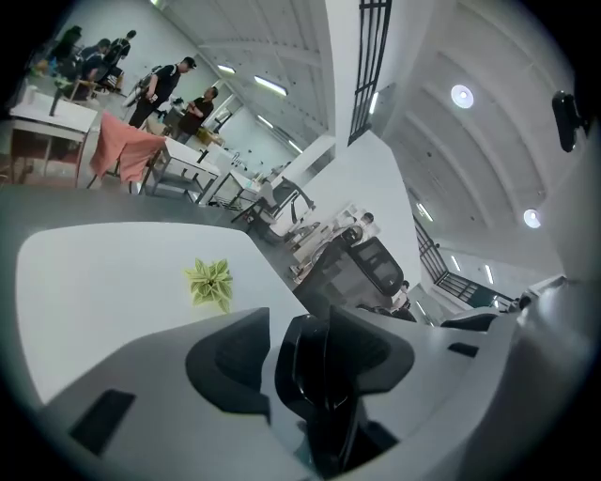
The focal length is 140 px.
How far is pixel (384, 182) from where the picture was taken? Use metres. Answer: 3.152
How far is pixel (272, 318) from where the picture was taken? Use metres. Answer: 0.339
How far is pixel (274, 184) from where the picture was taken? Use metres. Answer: 2.558
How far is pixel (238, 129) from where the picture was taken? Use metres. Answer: 5.555
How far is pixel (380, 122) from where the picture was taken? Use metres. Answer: 4.026
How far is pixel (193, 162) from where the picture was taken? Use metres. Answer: 1.216
